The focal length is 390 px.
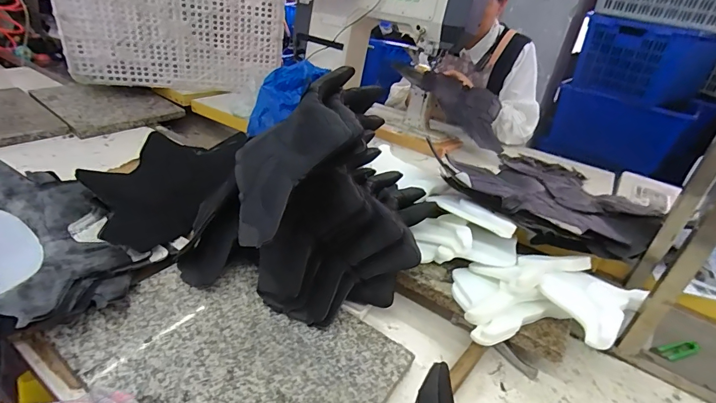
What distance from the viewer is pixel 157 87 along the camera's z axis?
122.3 centimetres

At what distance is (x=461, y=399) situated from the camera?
0.523 meters

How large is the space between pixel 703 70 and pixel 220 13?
221.8 cm

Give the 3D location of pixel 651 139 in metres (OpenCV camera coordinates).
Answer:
(1.557, -0.327, 2.070)

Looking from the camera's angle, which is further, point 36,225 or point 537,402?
point 36,225

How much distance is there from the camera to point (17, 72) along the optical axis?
4.361ft

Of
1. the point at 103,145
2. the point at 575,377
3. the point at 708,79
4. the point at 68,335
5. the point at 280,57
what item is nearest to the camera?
the point at 68,335

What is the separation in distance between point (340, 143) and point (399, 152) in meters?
0.565

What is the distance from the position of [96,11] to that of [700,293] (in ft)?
4.960

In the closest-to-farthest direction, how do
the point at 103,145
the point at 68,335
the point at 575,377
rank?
the point at 68,335, the point at 575,377, the point at 103,145

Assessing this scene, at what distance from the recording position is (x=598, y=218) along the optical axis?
738 millimetres

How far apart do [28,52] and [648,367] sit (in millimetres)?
2127

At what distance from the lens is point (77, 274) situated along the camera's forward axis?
0.556 meters

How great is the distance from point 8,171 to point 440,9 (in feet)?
3.197

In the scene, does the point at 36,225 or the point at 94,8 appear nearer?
the point at 36,225

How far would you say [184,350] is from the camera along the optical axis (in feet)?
1.666

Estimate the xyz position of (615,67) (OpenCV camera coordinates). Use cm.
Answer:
(137.0, -71.2, 207.9)

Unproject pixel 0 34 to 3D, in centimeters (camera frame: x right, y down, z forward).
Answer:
(-136.4, -63.7, 148.9)

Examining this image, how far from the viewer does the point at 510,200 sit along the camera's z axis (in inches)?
27.77

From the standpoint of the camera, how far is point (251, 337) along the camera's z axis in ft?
1.761

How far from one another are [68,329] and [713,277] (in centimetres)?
106.3

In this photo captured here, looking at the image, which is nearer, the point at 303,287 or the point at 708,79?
the point at 303,287

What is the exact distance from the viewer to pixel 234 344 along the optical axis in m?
0.524
